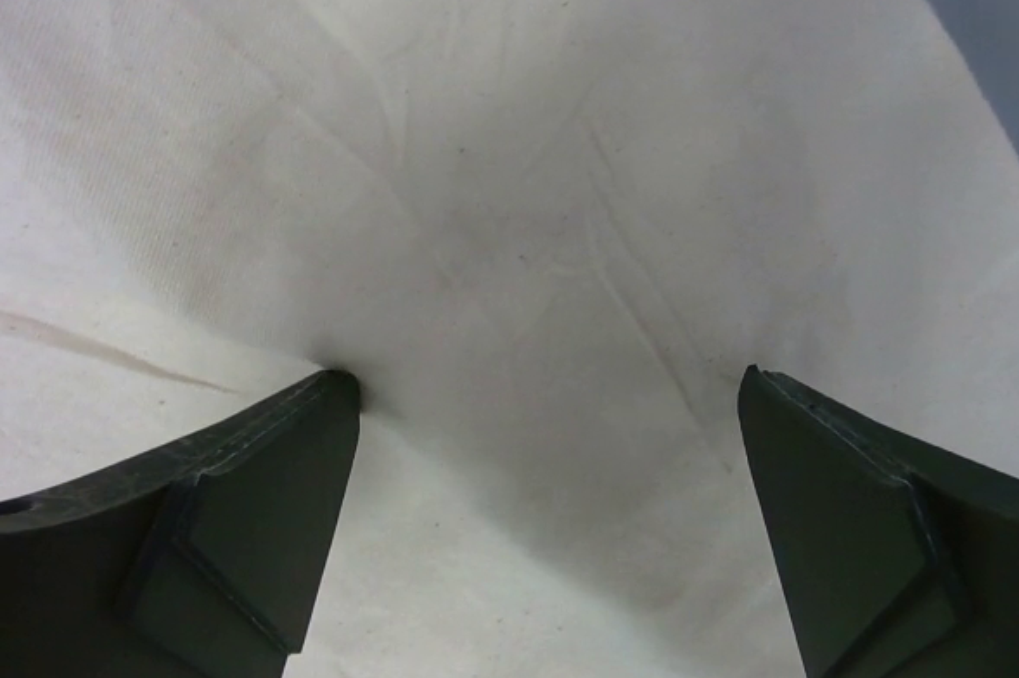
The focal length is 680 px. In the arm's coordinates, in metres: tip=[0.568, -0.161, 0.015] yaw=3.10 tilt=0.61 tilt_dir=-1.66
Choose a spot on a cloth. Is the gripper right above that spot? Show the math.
Cloth: at (537, 153)
Going straight down, the gripper lands at: (536, 366)
Error right in the image ~ 0.000 m
Error up in the image ~ 0.047 m
Image right, in the arm's axes = (cos(yaw), sin(yaw)) = (cos(3.10), sin(3.10)) = (-0.999, 0.042)
Image up, in the arm's axes = (-sin(yaw), cos(yaw)) = (-0.042, -0.999)
Move = error right * image right + error up * image up = 0.000 * (-0.999, 0.042) + 0.047 * (-0.042, -0.999) = (-0.002, -0.047) m
Target = tip + move = (0.568, -0.161) + (-0.002, -0.047) = (0.566, -0.208) m
Length of the move = sqrt((-0.002)**2 + (-0.047)**2) = 0.047 m
Lined up (within 0.02 m)? 0.047 >= 0.02, so no
